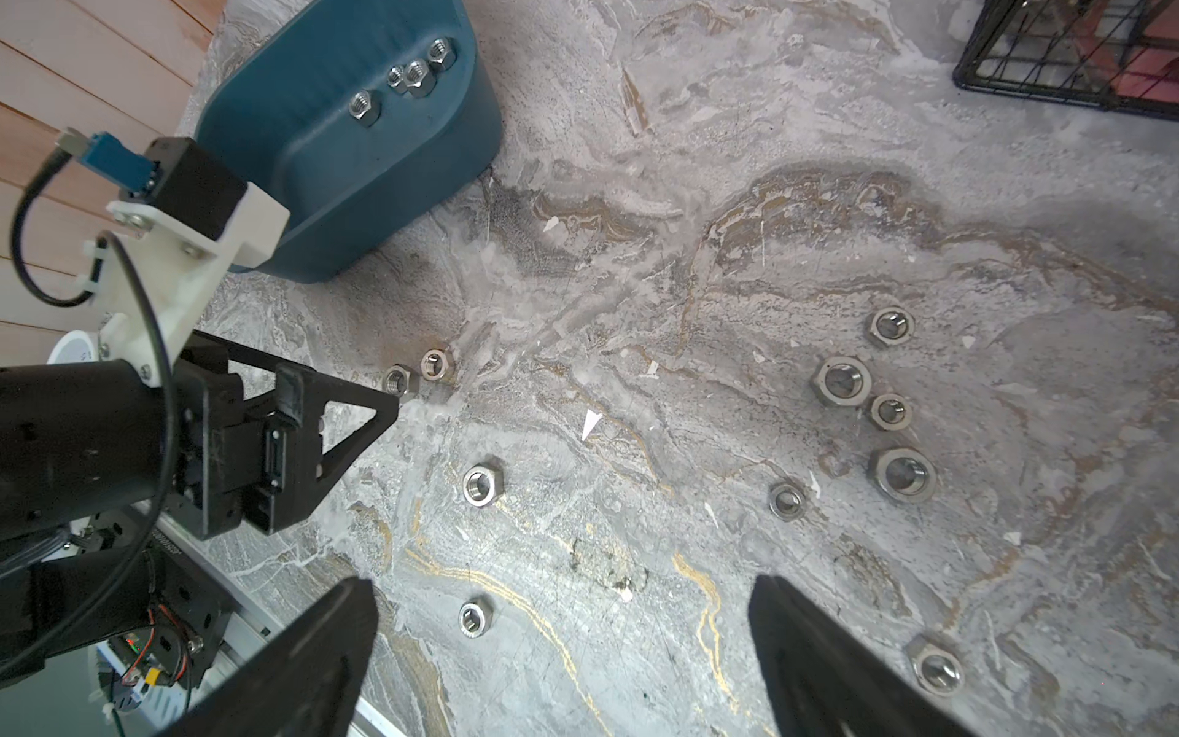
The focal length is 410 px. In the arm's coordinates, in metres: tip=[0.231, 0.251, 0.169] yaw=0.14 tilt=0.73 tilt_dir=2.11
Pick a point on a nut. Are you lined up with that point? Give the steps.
Nut: at (902, 471)
Going straight down, the gripper lands at: (657, 510)
Error right in the picture ≈ 0.122 m
Error up in the picture ≈ 0.023 m
Picture right, in the arm's axes = (cos(yaw), sin(yaw)) = (cos(0.14), sin(0.14)) = (0.990, 0.140)
Picture up, in the arm's axes = (-sin(yaw), cos(yaw)) = (-0.140, 0.990)
Move = error right × picture right + error up × picture up = 0.122 × (0.990, 0.140) + 0.023 × (-0.140, 0.990) = (0.118, 0.040) m
New position = tip + move = (0.231, 0.251) + (0.118, 0.040) = (0.349, 0.291) m
Length of the move = √(0.118² + 0.040²) = 0.125 m
Lined up (within 0.02 m)? 0.125 ≥ 0.02, so no
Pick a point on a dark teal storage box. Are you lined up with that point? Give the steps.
Dark teal storage box: at (317, 147)
Going straight down, the gripper lands at: (657, 510)
Error right in the picture ≈ -0.294 m
Error up in the picture ≈ 0.287 m
Picture right, in the arm's axes = (cos(yaw), sin(yaw)) = (cos(0.14), sin(0.14)) = (0.990, 0.140)
Picture up, in the arm's axes = (-sin(yaw), cos(yaw)) = (-0.140, 0.990)
Move = error right × picture right + error up × picture up = -0.294 × (0.990, 0.140) + 0.287 × (-0.140, 0.990) = (-0.331, 0.243) m
New position = tip + move = (0.231, 0.251) + (-0.331, 0.243) = (-0.100, 0.494) m
Length of the move = √((-0.331)² + 0.243²) = 0.411 m
Lined up (within 0.02 m)? 0.411 ≥ 0.02, so no
